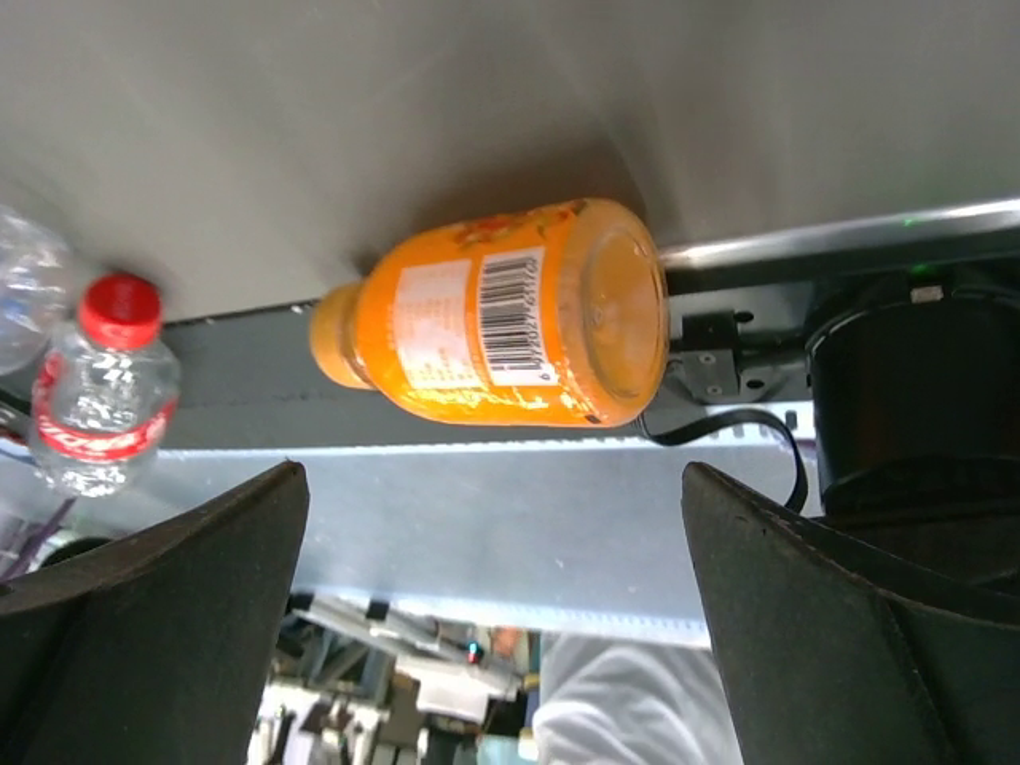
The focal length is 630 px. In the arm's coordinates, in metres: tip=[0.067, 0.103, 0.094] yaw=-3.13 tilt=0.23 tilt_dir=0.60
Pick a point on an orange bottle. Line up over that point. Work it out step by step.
Orange bottle: pixel (526, 317)
Going straight down, the gripper lands at: (514, 385)
Offset right in the image ≈ 0.001 m
Offset up in the image ≈ 0.017 m
Image right, in the arm's axes = (cos(yaw), sin(yaw)) = (cos(-3.13), sin(-3.13)) = (-1.000, -0.012)
Image up, in the arm's axes = (-sin(yaw), cos(yaw)) = (0.012, -1.000)
Move = offset right × image right + offset up × image up = 0.001 × (-1.000, -0.012) + 0.017 × (0.012, -1.000) = (-0.001, -0.017) m
Target = tip + move = (0.067, 0.103) + (-0.001, -0.017) = (0.066, 0.086) m
Length of the move = √((-0.001)² + (-0.017)²) = 0.017 m
Lined up already (within 0.02 m)? 0.017 < 0.02, so yes
